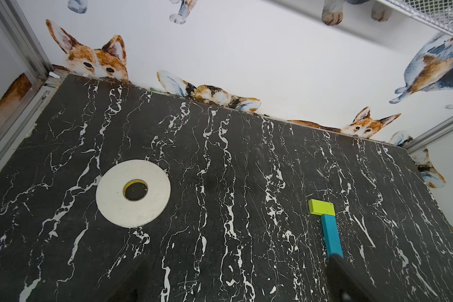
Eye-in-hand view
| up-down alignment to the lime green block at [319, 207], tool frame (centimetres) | down by 20 |
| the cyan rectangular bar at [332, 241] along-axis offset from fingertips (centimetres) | 22 |
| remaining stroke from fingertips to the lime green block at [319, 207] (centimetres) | 27 |
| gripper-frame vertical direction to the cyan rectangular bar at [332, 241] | down |
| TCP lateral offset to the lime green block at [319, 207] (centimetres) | right by 19 |
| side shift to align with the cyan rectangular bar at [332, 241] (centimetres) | right by 20 |
